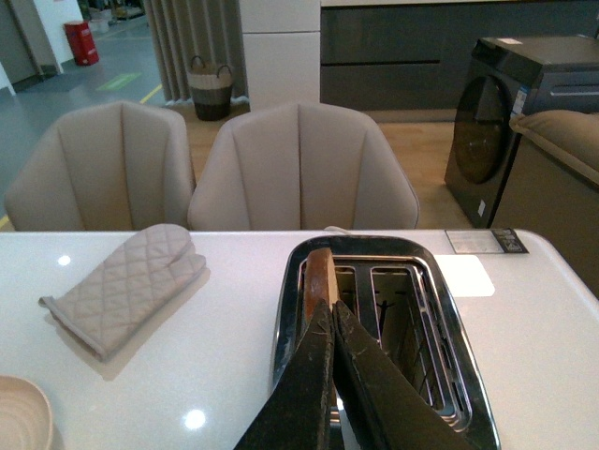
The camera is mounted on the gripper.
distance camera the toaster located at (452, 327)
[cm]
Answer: 29.8 cm
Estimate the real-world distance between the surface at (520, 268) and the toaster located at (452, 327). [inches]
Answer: 16.7 in
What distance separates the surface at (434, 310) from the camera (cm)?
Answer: 31.9 cm
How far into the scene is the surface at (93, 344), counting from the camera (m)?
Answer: 0.471 m
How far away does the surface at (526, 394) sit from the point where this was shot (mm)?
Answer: 454 mm
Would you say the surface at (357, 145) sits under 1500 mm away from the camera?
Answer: Yep
